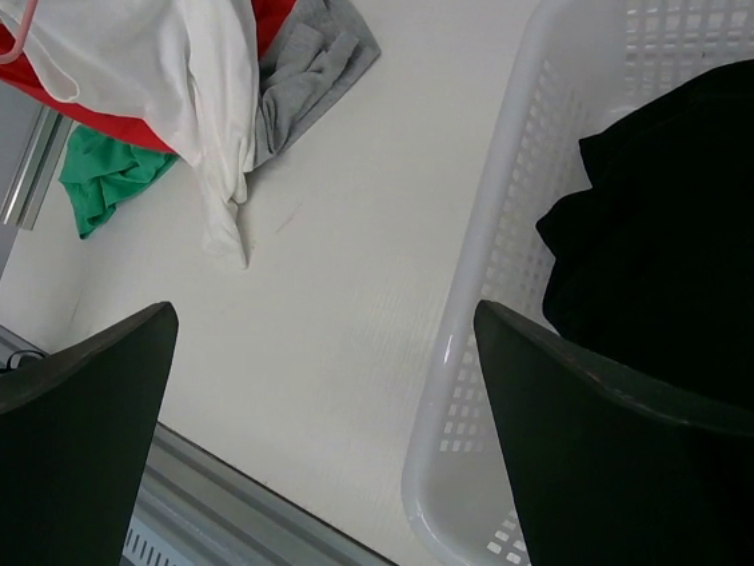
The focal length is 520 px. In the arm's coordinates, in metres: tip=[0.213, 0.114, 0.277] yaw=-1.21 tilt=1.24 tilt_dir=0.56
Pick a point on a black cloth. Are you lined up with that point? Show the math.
Black cloth: pixel (651, 286)
Going straight down, the gripper lands at: (519, 374)
Error right in the image ≈ 0.088 m
Error up in the image ≈ 0.036 m
Image right, in the arm's axes = (cos(yaw), sin(yaw)) = (cos(-1.21), sin(-1.21)) = (0.353, -0.936)
Image up, in the arm's axes = (-sin(yaw), cos(yaw)) = (0.936, 0.353)
Move = error right × image right + error up × image up = 0.088 × (0.353, -0.936) + 0.036 × (0.936, 0.353) = (0.065, -0.070) m
Target = tip + move = (0.213, 0.114) + (0.065, -0.070) = (0.278, 0.044) m
Distance to move = √(0.065² + (-0.070)²) = 0.096 m
Lined up (within 0.02 m)? 0.096 ≥ 0.02, so no
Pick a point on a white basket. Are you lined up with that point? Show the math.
White basket: pixel (627, 32)
Going straight down, the gripper lands at: (519, 374)
Error right in the image ≈ 0.101 m
Error up in the image ≈ 0.200 m
Image right, in the arm's axes = (cos(yaw), sin(yaw)) = (cos(-1.21), sin(-1.21)) = (0.353, -0.936)
Image up, in the arm's axes = (-sin(yaw), cos(yaw)) = (0.936, 0.353)
Move = error right × image right + error up × image up = 0.101 × (0.353, -0.936) + 0.200 × (0.936, 0.353) = (0.223, -0.024) m
Target = tip + move = (0.213, 0.114) + (0.223, -0.024) = (0.436, 0.090) m
Distance to move = √(0.223² + (-0.024)²) = 0.224 m
Lined up (within 0.02 m)? 0.224 ≥ 0.02, so no
